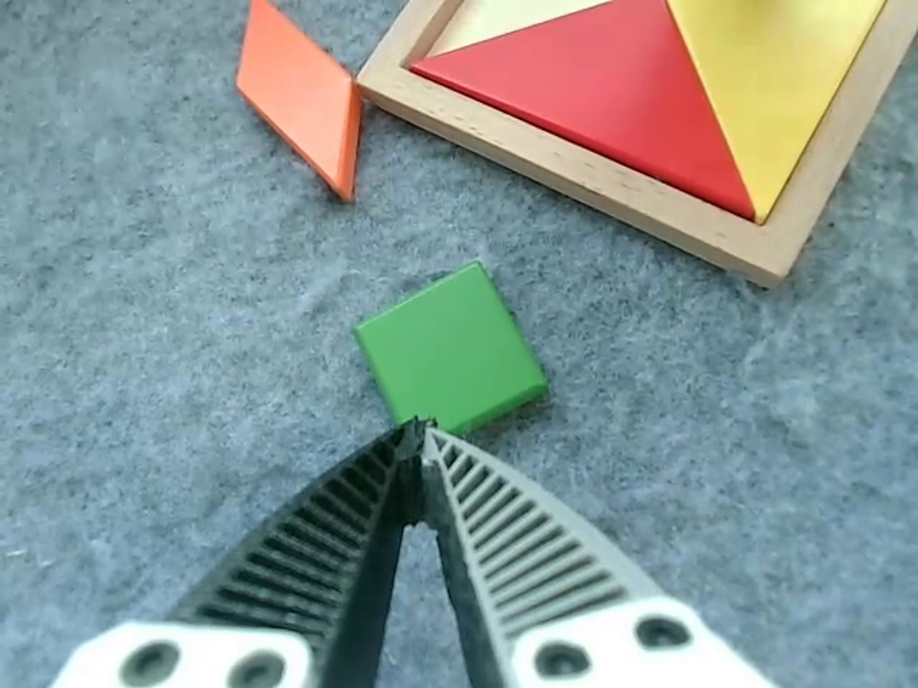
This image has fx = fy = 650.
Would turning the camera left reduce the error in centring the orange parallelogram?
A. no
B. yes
B
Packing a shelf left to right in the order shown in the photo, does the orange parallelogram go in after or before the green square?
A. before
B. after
A
